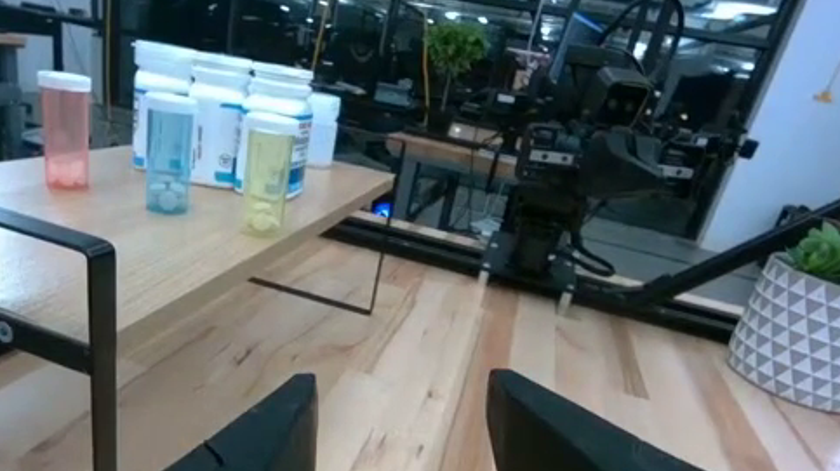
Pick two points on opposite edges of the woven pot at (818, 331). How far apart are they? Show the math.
Real size ≈ 12.5 cm
Edges: (793, 402), (839, 285)
Apparent size = sqrt((839 - 793)^2 + (402 - 285)^2) = 126 px
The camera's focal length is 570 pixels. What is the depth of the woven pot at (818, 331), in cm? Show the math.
Depth = focal length * real size / apparent size = 570 * 12.5 / 126 = 56.5 cm
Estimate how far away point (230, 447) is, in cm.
7.4
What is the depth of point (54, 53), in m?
4.447
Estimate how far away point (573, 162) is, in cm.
55.3
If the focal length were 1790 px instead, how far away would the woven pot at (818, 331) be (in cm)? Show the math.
Depth = focal length * real size / apparent size = 1790 * 12.5 / 126 = 177.6 cm
